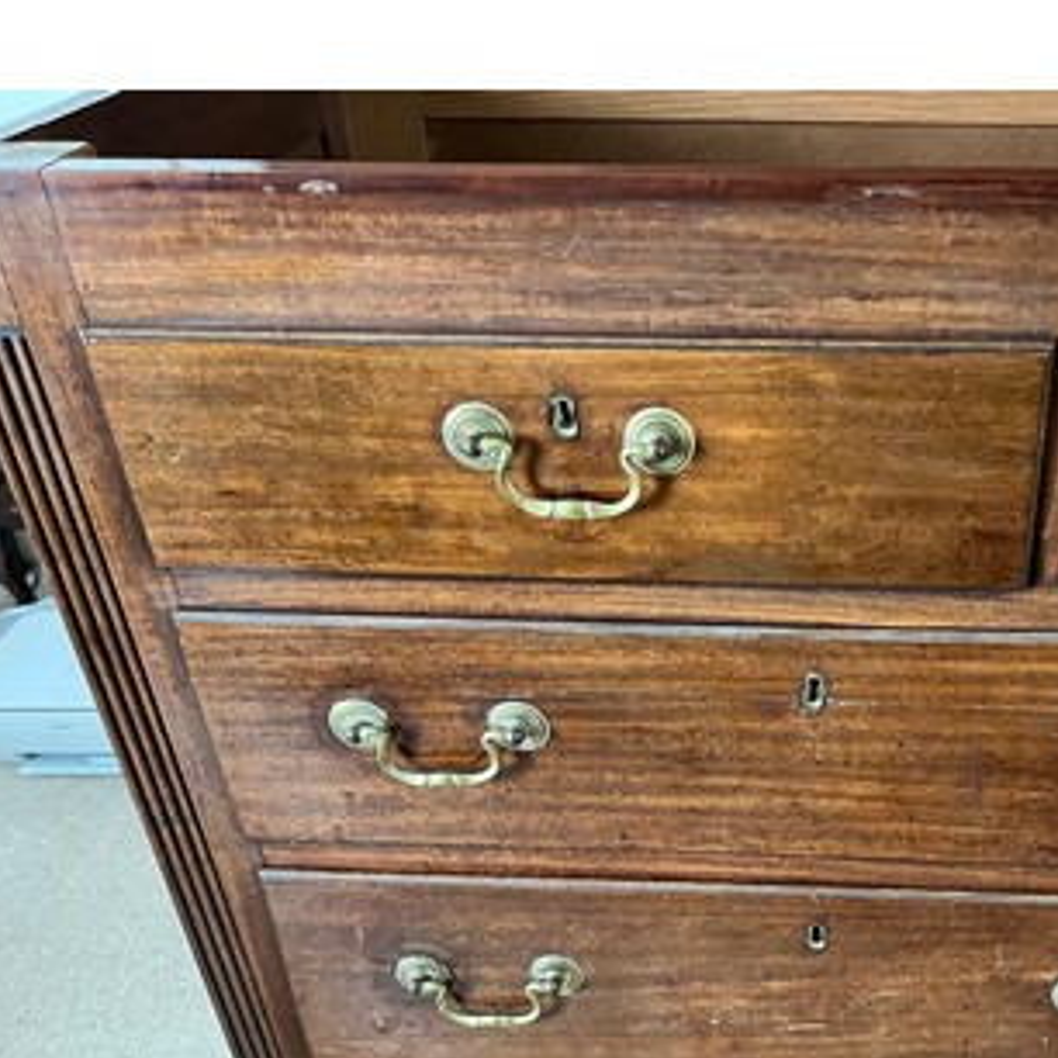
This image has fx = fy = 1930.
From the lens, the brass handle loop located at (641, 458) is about 37.1 inches away.
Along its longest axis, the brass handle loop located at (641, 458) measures 4.6 inches.
